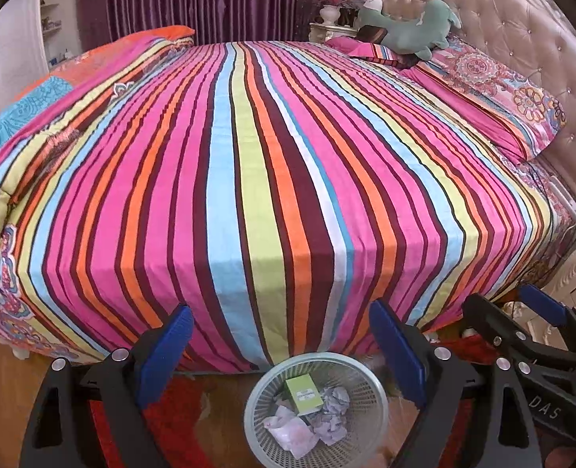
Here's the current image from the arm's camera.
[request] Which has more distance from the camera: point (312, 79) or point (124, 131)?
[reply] Point (312, 79).
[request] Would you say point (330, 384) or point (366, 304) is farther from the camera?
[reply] Point (330, 384).
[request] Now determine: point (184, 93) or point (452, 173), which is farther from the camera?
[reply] Point (184, 93).
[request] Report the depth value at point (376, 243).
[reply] 230 mm.
